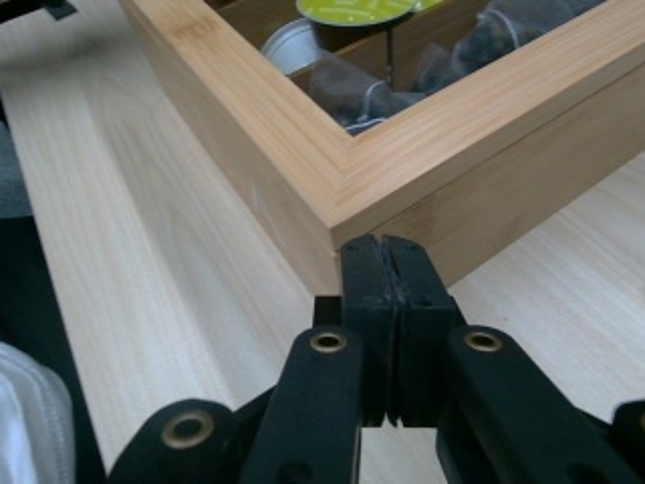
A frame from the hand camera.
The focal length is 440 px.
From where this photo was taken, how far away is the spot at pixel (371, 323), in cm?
7.6 cm
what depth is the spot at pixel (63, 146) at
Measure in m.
0.286 m
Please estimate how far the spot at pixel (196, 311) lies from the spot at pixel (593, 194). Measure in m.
0.199 m
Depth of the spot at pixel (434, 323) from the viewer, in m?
0.074 m
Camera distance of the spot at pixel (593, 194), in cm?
21.0 cm
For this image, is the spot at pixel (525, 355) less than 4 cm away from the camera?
No
